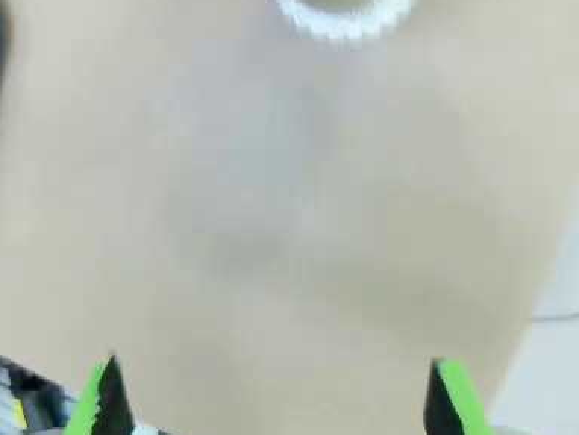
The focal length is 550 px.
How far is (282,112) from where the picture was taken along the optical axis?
352 millimetres

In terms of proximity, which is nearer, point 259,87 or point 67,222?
point 259,87

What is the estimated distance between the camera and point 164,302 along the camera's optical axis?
1.273 feet

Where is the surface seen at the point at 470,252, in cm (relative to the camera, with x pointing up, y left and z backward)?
(-2.2, -11.7, -34.3)

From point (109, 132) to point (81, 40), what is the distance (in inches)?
2.91

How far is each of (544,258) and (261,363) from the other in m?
0.207

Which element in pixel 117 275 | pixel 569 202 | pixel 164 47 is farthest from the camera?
pixel 117 275

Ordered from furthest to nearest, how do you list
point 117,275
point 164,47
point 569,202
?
point 117,275 → point 164,47 → point 569,202

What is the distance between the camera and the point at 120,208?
0.383 meters

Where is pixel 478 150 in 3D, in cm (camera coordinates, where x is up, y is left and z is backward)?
(4.2, -11.9, -33.3)

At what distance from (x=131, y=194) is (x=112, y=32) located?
118 millimetres

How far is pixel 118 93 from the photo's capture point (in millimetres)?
371

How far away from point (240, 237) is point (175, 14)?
160mm

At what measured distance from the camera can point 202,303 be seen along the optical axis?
382mm

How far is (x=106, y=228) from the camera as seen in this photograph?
0.388 metres

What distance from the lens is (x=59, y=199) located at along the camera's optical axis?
1.287 feet

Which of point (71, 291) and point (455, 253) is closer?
point (455, 253)

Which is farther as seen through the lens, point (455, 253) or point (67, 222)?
point (67, 222)

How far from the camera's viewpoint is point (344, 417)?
37.6 cm

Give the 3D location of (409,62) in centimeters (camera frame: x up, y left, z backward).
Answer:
(9.7, -7.6, -33.3)

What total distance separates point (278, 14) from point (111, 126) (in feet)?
0.462

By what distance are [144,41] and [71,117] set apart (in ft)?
0.259

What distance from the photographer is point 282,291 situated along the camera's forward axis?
370mm
